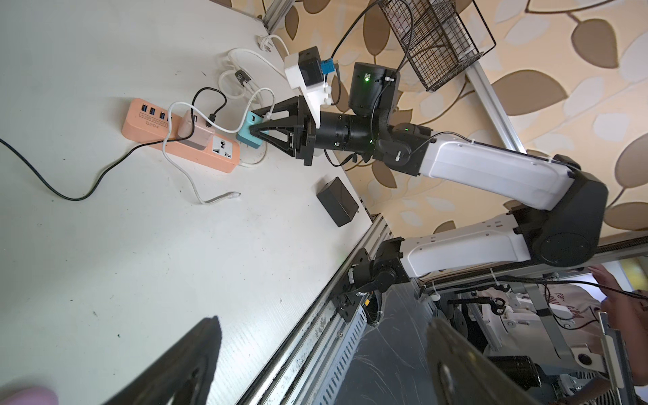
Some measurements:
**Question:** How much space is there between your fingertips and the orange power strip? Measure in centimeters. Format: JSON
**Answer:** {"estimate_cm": 36}

